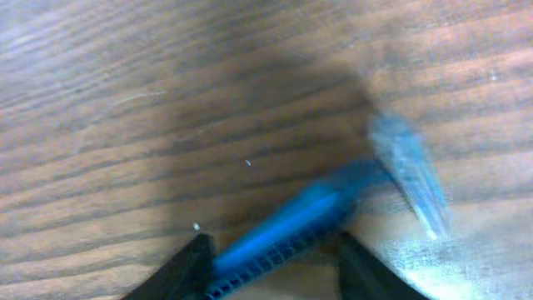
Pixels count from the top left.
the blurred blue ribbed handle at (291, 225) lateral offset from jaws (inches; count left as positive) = -0.3
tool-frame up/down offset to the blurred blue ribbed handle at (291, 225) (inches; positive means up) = 0.5
